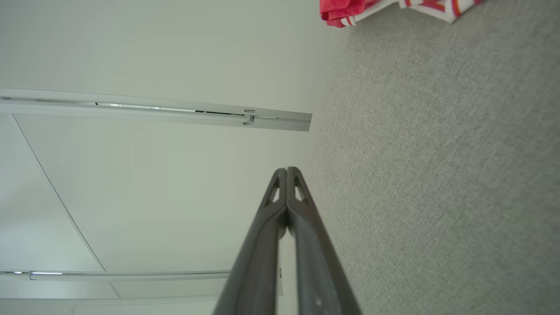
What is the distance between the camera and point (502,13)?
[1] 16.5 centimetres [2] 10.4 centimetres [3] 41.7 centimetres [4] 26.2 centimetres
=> 2
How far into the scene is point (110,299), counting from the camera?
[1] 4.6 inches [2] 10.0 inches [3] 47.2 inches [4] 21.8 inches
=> 3
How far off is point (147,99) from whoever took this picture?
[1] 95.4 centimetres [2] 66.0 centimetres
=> 2
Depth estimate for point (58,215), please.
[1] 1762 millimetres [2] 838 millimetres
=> 2
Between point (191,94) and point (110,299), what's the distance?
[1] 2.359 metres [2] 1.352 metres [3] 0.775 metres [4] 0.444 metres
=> 2
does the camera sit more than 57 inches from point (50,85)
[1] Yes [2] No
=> 2
